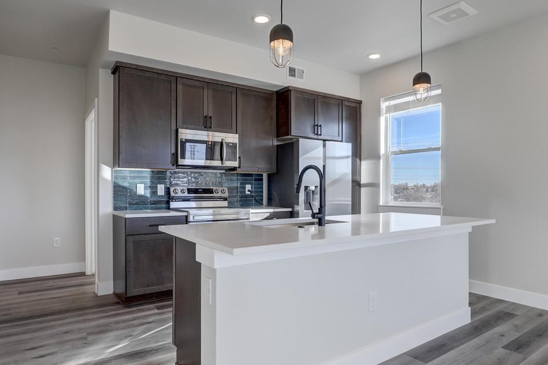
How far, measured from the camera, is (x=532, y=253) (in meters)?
3.56

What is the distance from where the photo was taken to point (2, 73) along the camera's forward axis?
442 cm

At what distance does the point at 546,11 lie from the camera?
3469 millimetres

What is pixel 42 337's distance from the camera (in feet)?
8.86

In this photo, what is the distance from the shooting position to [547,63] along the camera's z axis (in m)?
3.50

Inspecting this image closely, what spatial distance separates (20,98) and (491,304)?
229 inches

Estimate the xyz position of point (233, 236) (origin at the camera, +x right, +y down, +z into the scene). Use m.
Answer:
(-0.20, 0.27, 1.76)

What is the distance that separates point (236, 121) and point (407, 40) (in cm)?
212

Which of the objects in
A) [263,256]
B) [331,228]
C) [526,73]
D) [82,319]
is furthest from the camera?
[526,73]

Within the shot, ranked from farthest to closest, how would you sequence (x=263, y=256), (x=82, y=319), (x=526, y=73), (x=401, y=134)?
1. (x=401, y=134)
2. (x=526, y=73)
3. (x=82, y=319)
4. (x=263, y=256)

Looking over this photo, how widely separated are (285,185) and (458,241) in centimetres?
221

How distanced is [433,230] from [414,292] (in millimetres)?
525

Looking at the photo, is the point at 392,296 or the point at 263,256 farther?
the point at 392,296

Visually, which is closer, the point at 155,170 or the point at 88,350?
the point at 88,350

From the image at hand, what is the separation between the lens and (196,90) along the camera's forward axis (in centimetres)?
404

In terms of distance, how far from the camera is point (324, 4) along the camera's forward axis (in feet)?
10.9

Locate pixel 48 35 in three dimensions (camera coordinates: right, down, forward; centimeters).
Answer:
(-239, -155, 386)

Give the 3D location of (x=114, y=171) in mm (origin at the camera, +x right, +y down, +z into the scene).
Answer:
(-1734, -119, 3926)

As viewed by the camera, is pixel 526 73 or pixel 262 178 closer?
pixel 526 73

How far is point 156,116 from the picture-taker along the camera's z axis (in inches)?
149

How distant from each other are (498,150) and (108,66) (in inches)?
161

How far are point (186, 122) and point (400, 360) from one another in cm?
300

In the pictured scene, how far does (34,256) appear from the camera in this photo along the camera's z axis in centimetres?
456
